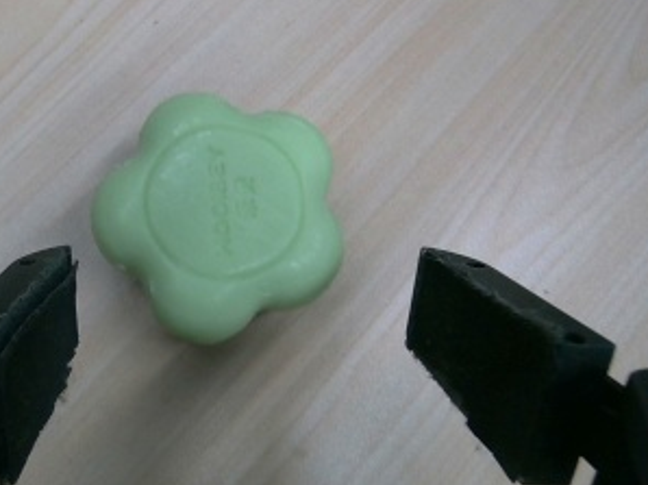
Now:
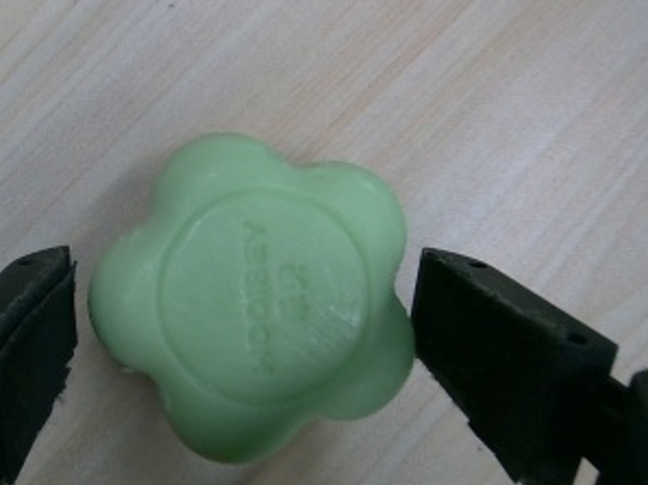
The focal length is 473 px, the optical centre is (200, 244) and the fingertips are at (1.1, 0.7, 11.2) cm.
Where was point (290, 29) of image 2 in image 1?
[248, 37]
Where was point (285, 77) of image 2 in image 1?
[245, 72]
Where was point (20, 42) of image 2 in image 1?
[39, 49]
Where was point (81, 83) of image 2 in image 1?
[86, 78]
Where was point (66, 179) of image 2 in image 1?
[73, 149]
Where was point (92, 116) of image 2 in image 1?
[94, 102]
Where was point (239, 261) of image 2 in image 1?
[205, 175]
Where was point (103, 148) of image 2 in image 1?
[102, 126]
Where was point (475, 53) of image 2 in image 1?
[391, 53]
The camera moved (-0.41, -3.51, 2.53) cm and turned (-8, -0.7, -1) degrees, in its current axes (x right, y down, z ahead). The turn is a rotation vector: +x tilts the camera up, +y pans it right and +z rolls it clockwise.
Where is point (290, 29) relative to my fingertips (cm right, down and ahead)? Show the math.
In image 1: (248, 37)
Lens distortion: small
Without the rotation = (248, 37) rotated by (8, 0.7, 1) degrees = (262, -47)
Parallax in y = -47 - 29 = -76 px
Pixels from centre = -47 - 244 = -291 px
Depth = (focal length * move down - pixels from centre * move ahead) / parallax = (473 * (-3.51) - (-291) * 2.53) / (-76) = (-1660.23 - (-736.23)) / (-76) = -924 / (-76) = 12.2 cm
Right of the camera = (x - centre x) * depth / focal length = (290 - 200) * 12.2 / 473 = 2.3 cm
Down from the camera = (y - centre y) * depth / focal length = (29 - 244) * 12.2 / 473 = -5.5 cm
From the fingertips = (right, down, depth) - fingertips = (2.3, -5.5, 12.2) - (1.1, 0.7, 11.2) = (1.2, -6.2, 1.0) cm
Between the fingers? no
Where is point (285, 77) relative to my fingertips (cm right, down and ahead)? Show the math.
In image 1: (245, 72)
Lens distortion: small
Without the rotation = (245, 72) rotated by (8, 0.7, 1) degrees = (258, -7)
Parallax in y = -7 - 77 = -84 px
Pixels from centre = -7 - 244 = -251 px
Depth = (focal length * move down - pixels from centre * move ahead) / parallax = (473 * (-3.51) - (-251) * 2.53) / (-84) = (-1660.23 - (-635.03)) / (-84) = -1025.2 / (-84) = 12.2 cm
Right of the camera = (x - centre x) * depth / focal length = (285 - 200) * 12.2 / 473 = 2.2 cm
Down from the camera = (y - centre y) * depth / focal length = (77 - 244) * 12.2 / 473 = -4.3 cm
From the fingertips = (right, down, depth) - fingertips = (2.2, -4.3, 12.2) - (1.1, 0.7, 11.2) = (1.1, -5.0, 1.0) cm
Between the fingers? no
